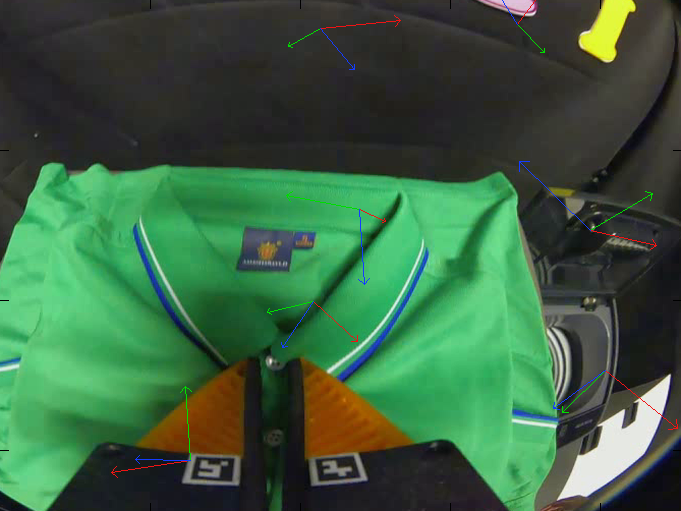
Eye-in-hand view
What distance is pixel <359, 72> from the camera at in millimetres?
528 mm.
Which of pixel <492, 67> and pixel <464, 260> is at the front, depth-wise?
Pixel <464, 260>.
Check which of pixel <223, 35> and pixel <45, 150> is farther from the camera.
Pixel <45, 150>.
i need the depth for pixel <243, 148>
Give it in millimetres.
655 mm.
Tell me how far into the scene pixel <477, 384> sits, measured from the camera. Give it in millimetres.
150 mm.
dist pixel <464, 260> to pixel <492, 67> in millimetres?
580 mm.
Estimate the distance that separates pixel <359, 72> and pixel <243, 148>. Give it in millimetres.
305 mm.
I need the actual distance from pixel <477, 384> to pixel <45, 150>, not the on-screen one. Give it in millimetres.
909 mm.
